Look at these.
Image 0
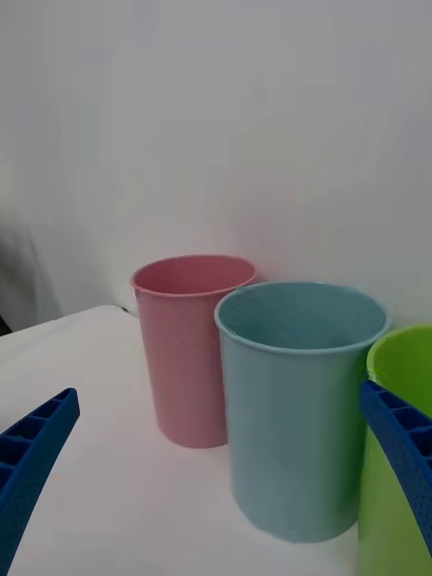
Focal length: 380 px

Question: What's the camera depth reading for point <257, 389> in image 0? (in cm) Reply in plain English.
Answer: 31.9 centimeters.

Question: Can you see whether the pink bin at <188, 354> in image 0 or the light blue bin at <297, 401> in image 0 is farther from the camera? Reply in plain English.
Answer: The pink bin, it's more distant.

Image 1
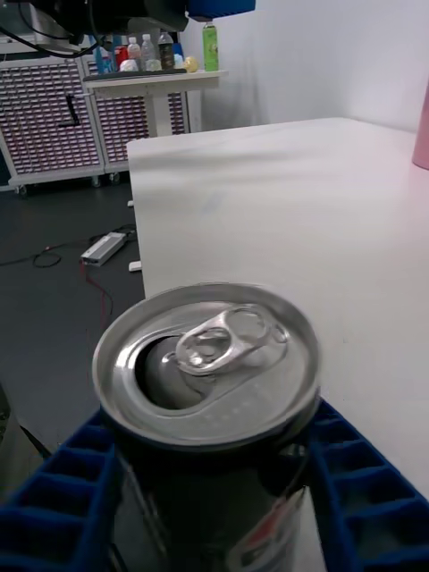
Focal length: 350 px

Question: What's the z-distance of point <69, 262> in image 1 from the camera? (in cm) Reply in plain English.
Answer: Depth: 214.1 centimeters.

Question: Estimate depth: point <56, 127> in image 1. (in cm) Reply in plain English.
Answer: 307.5 centimeters.

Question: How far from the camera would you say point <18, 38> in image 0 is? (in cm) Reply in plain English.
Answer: Depth: 101.5 centimeters.

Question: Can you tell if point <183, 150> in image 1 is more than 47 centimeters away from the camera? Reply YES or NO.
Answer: YES

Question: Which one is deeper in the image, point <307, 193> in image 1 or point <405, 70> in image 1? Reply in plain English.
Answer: Point <405, 70> in image 1 is further away.

